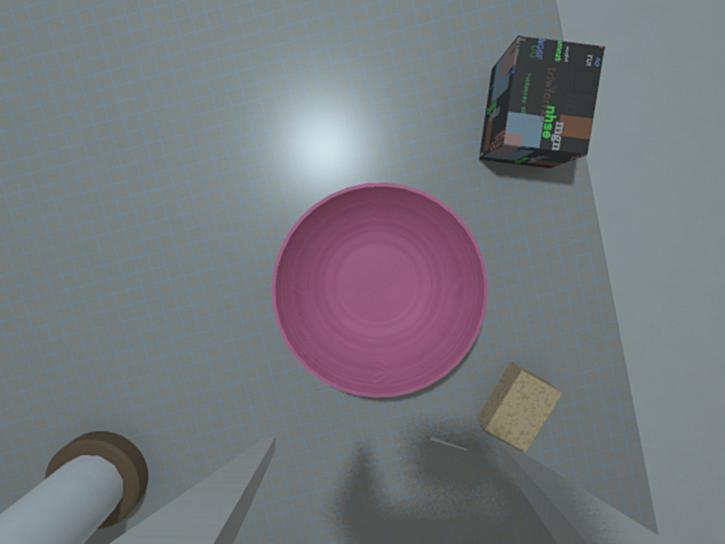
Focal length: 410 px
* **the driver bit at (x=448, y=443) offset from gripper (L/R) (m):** 0.075 right
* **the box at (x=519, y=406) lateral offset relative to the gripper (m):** 0.134 right
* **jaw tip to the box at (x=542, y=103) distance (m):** 0.290
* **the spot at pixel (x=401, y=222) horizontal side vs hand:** right
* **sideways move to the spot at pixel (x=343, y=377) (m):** 0.025 left
